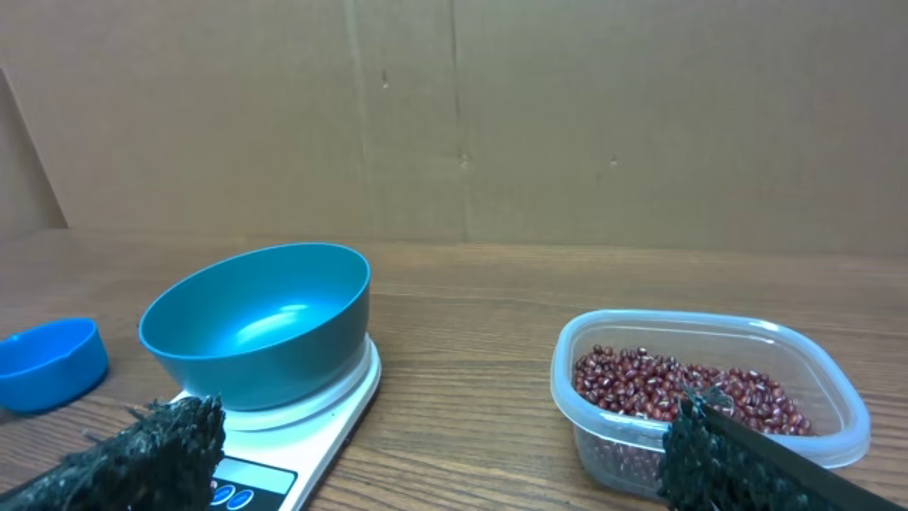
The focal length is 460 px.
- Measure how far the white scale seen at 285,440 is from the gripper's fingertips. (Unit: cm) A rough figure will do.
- 27 cm
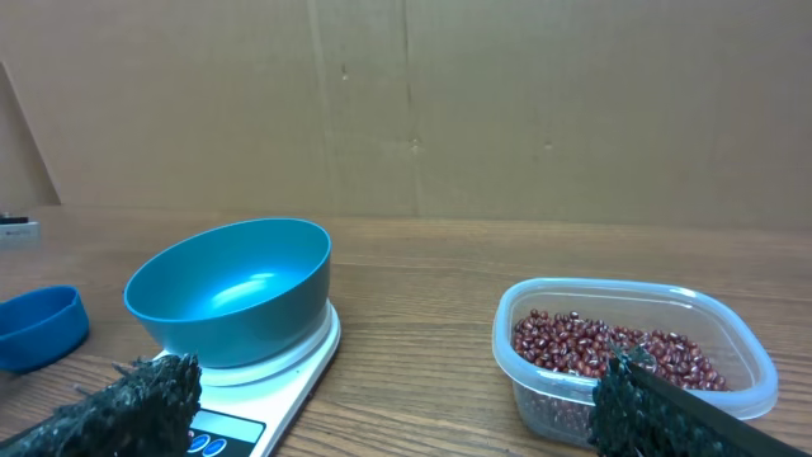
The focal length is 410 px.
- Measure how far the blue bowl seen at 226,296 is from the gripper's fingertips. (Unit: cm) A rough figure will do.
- 36 cm
